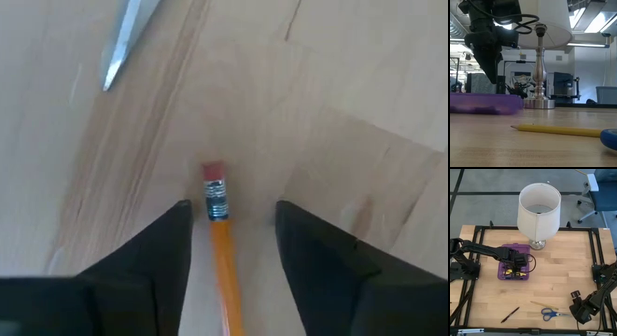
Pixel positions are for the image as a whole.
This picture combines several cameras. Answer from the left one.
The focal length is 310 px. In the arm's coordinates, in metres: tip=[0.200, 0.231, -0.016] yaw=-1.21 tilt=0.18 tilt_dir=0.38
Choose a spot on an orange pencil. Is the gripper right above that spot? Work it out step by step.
Orange pencil: at (222, 240)
Where the gripper would land: (233, 218)
Error right in the picture ≈ -0.004 m
Error up in the picture ≈ -0.006 m
Picture right, in the arm's axes = (cos(yaw), sin(yaw)) = (cos(-1.21), sin(-1.21)) = (0.353, -0.936)
Picture up, in the arm's axes = (-sin(yaw), cos(yaw)) = (0.936, 0.353)
Move = error right × picture right + error up × picture up = -0.004 × (0.353, -0.936) + (-0.006) × (0.936, 0.353) = (-0.007, 0.002) m
Target = tip + move = (0.200, 0.231) + (-0.007, 0.002) = (0.193, 0.233) m
Length of the move = √((-0.007)² + 0.002²) = 0.007 m
Lined up (within 0.02 m)? 0.007 < 0.02, so yes
